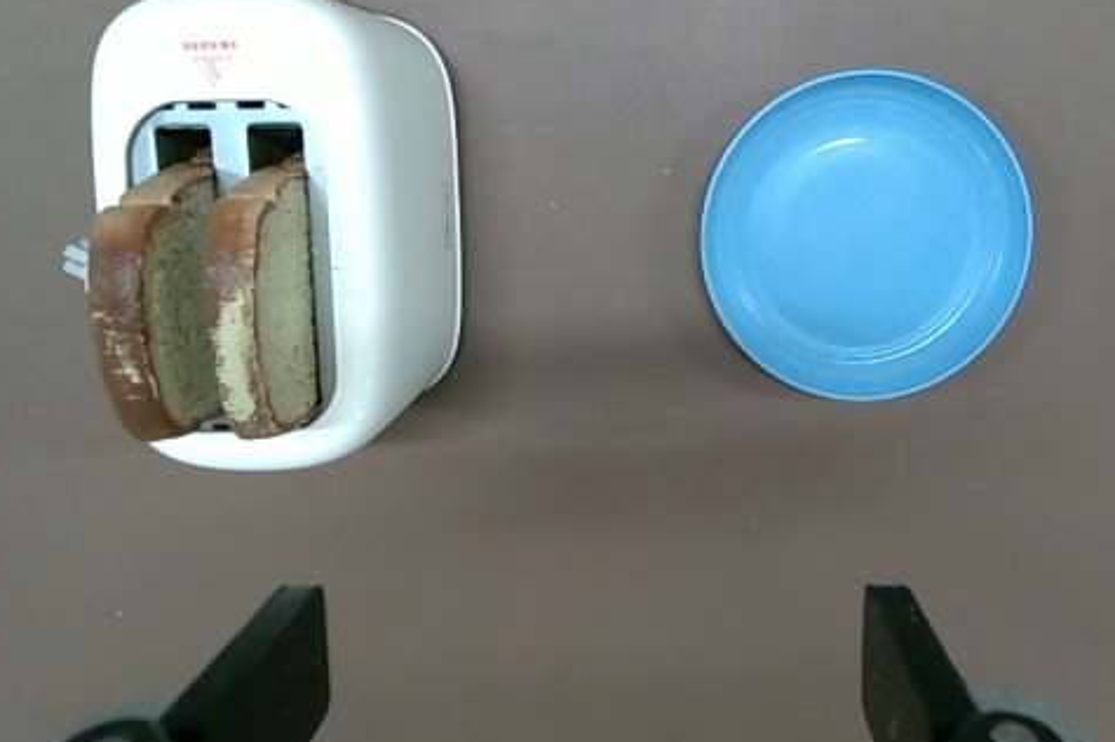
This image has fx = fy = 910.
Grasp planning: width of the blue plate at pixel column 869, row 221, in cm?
19.8 centimetres

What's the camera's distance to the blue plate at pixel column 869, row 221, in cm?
56.1 centimetres

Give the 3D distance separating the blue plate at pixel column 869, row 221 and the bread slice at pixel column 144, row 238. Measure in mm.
392 millimetres

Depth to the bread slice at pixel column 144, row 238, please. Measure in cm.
34.5 centimetres

